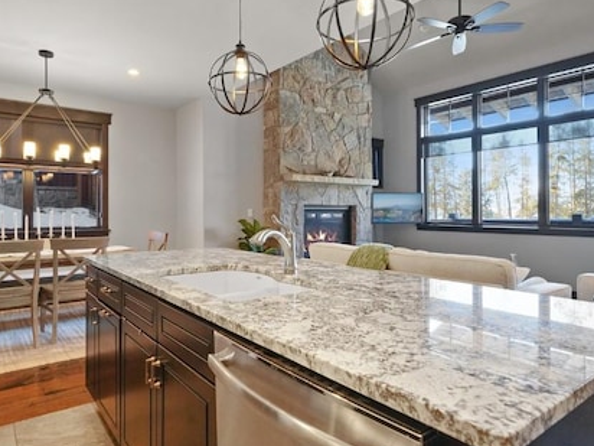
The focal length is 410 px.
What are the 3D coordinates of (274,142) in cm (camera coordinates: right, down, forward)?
(-36, -125, 616)

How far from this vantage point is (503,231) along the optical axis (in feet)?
22.0

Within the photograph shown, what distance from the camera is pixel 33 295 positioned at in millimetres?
3435

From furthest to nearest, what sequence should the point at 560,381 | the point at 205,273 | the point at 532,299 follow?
the point at 205,273 → the point at 532,299 → the point at 560,381

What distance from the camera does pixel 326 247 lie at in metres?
4.02

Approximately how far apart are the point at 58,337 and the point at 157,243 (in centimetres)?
130

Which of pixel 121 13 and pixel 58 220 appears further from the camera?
pixel 58 220

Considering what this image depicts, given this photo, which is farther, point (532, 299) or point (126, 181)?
point (126, 181)

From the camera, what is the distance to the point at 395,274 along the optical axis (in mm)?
1869

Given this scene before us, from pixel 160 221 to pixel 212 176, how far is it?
3.67ft

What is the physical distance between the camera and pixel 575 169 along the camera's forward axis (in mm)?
6075

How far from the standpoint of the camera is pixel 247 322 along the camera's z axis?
3.57 ft

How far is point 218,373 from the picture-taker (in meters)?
1.09

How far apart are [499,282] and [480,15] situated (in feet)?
8.89

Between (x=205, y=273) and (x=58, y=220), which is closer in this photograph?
(x=205, y=273)

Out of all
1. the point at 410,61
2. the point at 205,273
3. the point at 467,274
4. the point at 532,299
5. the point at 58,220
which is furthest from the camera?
the point at 410,61

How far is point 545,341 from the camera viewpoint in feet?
3.27

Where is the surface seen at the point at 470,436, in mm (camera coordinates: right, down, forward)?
(240, 297, 615)

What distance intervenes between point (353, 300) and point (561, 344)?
0.57 metres

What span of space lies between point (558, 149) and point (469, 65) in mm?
1964

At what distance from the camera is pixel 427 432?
2.29ft

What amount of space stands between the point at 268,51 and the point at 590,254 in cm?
503

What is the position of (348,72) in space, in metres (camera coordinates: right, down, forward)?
(0.91, -2.75, 7.33)
